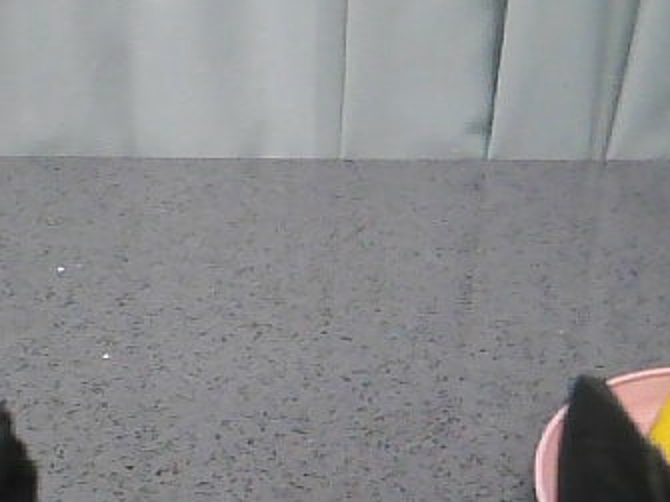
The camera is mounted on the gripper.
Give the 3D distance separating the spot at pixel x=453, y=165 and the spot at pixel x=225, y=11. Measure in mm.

209

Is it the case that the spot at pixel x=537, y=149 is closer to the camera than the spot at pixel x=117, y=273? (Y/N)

N

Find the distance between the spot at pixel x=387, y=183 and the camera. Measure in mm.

730

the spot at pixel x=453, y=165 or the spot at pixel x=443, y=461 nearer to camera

spot at pixel x=443, y=461

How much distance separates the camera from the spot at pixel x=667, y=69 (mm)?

758

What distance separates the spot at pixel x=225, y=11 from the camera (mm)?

714

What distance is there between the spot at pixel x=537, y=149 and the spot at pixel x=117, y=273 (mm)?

358

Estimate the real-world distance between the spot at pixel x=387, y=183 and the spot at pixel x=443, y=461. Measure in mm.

321

